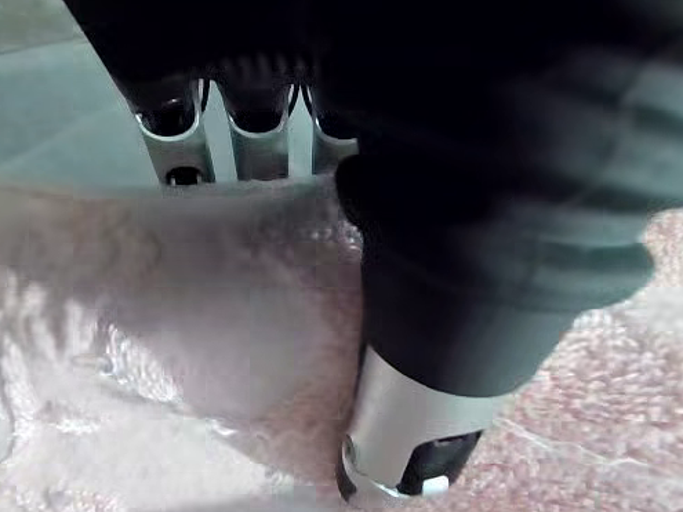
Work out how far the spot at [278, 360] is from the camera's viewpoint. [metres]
0.122 metres
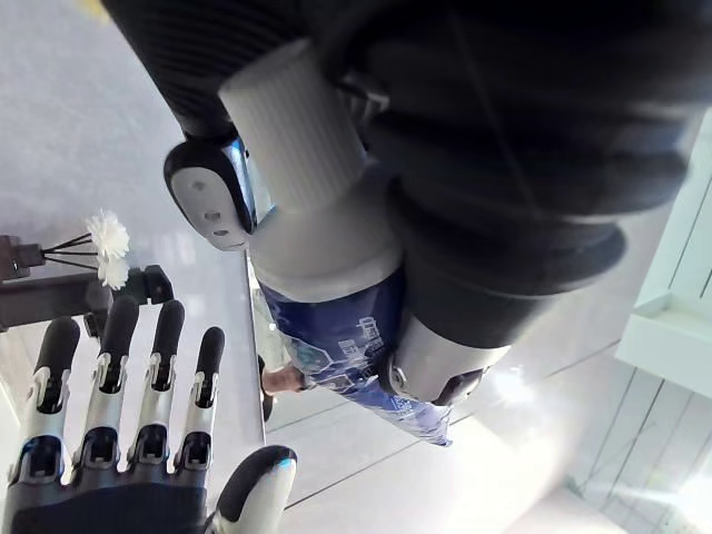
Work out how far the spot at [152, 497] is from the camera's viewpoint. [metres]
0.141 metres
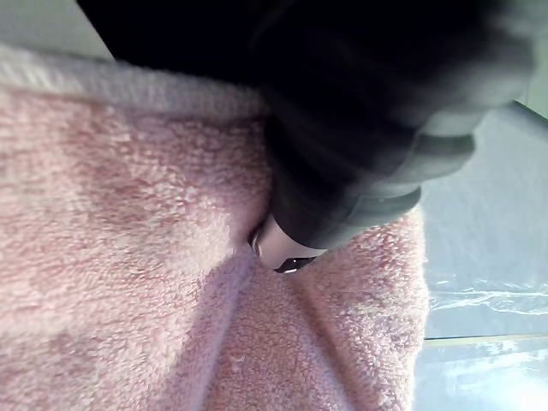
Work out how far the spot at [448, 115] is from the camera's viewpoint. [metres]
0.053 metres
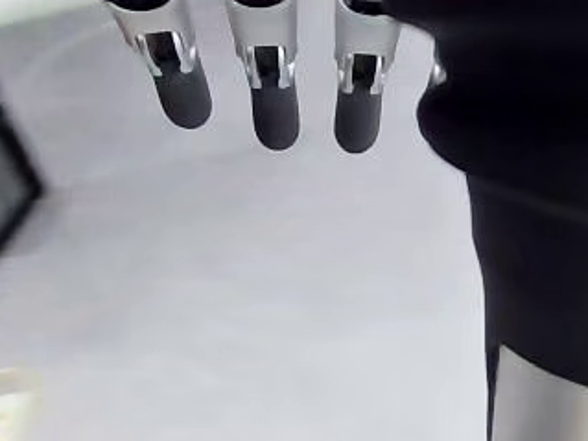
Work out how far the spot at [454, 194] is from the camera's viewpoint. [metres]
1.059 metres
